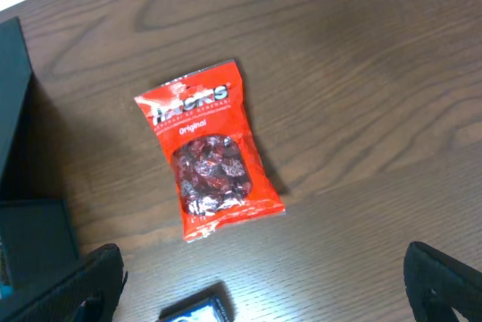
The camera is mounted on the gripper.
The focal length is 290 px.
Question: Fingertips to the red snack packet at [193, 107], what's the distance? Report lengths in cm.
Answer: 23.9

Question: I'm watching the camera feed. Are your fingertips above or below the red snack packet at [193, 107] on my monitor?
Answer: below

